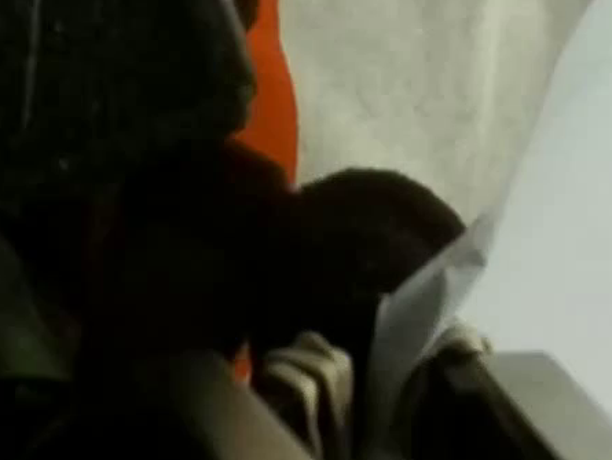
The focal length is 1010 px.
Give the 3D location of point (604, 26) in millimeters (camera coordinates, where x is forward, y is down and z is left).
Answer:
(331, -64, -93)

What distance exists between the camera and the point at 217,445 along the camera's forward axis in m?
0.106

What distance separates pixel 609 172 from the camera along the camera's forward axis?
370 millimetres

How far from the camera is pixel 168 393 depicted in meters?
0.115

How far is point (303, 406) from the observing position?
129 mm

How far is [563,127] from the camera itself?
1.132 ft

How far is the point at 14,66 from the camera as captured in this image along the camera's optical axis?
131 mm

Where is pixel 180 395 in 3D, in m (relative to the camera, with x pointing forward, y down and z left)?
(0.114, 0.019, 0.014)

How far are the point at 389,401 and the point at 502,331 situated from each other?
249 millimetres

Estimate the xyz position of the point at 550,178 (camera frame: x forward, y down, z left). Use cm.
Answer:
(35.6, -1.8, -8.3)

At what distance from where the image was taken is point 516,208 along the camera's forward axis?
0.355m

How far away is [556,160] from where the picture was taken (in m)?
0.353

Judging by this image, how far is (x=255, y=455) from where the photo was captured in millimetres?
104
